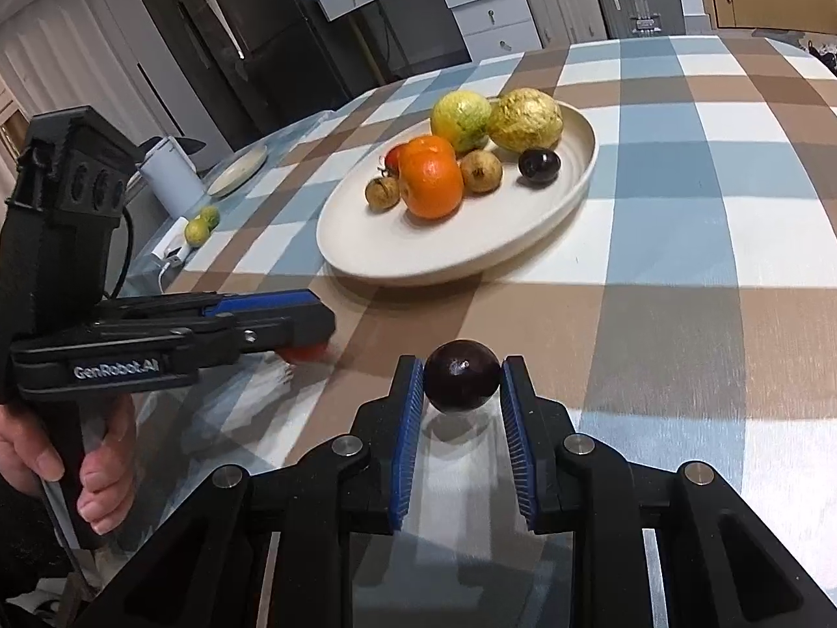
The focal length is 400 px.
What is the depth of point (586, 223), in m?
0.229
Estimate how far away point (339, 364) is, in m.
0.220
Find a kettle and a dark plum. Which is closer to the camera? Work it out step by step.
Kettle: at (171, 174), depth ≈ 99.3 cm
Dark plum: at (462, 376), depth ≈ 11.9 cm
Compare the depths: 11.9 < 99.3
Closer to the camera: dark plum
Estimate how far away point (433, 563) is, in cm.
12.6
